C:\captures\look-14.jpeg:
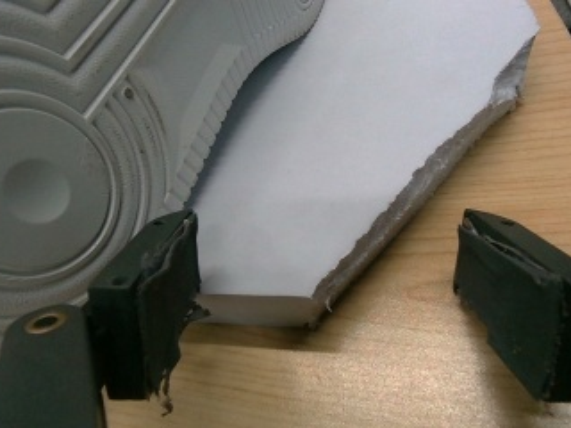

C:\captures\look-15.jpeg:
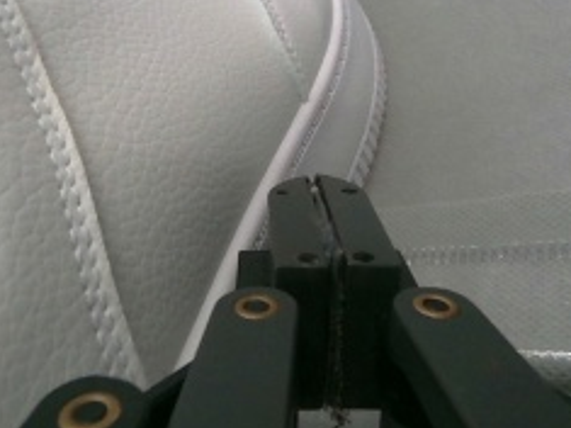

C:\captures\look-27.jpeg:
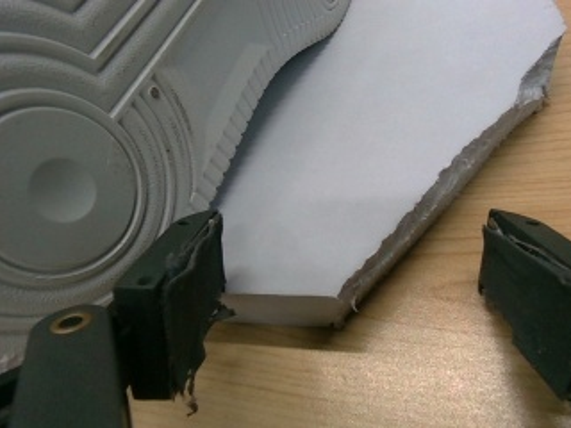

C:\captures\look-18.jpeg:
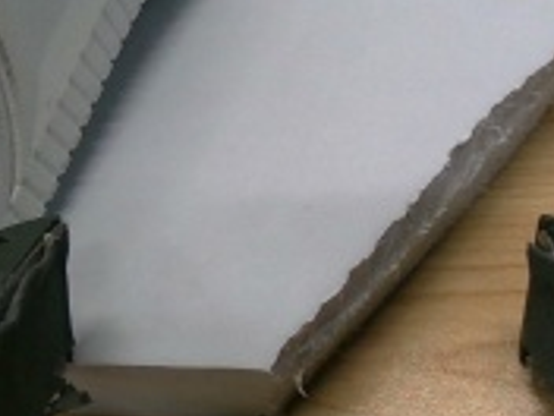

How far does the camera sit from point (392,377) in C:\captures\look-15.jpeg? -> I'd estimate 0.077 metres.
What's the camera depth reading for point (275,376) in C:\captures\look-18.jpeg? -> About 0.099 metres from the camera.
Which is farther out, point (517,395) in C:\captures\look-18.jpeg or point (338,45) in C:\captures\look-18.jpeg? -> My answer is point (338,45) in C:\captures\look-18.jpeg.
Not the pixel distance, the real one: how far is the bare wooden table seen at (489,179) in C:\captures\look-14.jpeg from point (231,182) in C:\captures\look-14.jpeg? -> ~0.086 metres
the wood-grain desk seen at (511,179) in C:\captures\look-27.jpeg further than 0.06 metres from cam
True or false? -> True
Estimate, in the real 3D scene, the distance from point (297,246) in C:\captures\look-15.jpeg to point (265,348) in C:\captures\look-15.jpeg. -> Looks like 0.023 metres.
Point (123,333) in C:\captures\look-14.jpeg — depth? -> The depth is 0.065 metres.
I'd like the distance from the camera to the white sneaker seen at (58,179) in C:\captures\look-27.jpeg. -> Approximately 0.084 metres.
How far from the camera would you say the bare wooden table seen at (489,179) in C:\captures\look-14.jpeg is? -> I'd say 0.126 metres.
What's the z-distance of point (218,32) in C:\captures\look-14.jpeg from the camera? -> It's about 0.129 metres away.
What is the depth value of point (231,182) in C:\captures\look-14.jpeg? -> It's 0.135 metres away.
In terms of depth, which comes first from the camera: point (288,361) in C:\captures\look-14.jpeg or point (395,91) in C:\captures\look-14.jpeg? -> It's point (288,361) in C:\captures\look-14.jpeg.
